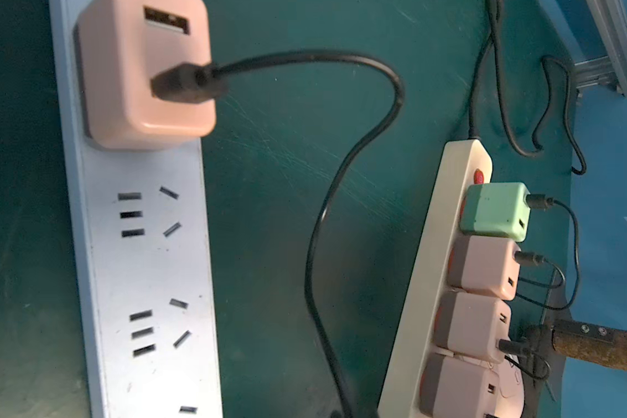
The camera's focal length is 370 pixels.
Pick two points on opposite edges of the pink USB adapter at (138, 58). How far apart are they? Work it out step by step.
Actual span ≈ 4.0 cm
Edge pixels: (79, 63), (210, 53)
Span in the image = √((210 - 79)² + (63 - 53)²) = 131 px
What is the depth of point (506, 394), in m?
0.367
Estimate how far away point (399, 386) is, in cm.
27.3
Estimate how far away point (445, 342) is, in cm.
26.7
